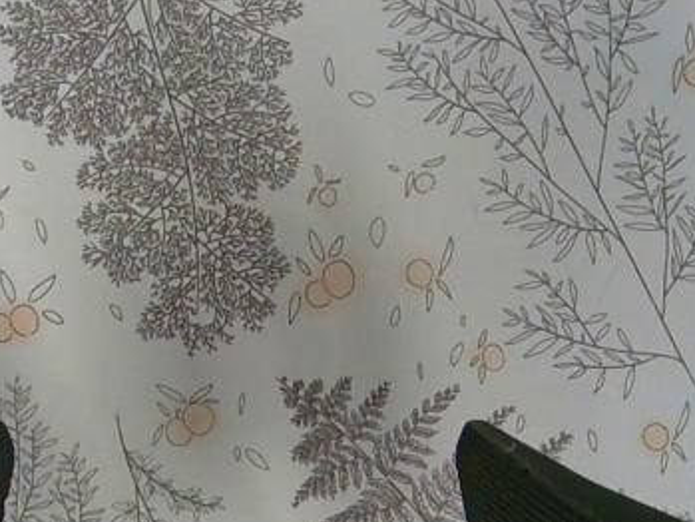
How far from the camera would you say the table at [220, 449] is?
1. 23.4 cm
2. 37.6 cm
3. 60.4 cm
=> 1.
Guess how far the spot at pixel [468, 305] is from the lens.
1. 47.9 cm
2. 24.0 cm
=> 2.
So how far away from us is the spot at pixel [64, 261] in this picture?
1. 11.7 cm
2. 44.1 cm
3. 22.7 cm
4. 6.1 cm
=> 3.
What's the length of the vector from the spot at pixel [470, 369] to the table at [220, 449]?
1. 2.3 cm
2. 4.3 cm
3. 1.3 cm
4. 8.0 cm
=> 4.
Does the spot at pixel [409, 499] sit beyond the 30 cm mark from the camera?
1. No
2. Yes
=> 1.
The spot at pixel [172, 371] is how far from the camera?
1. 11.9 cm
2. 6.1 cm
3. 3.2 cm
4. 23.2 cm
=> 4.
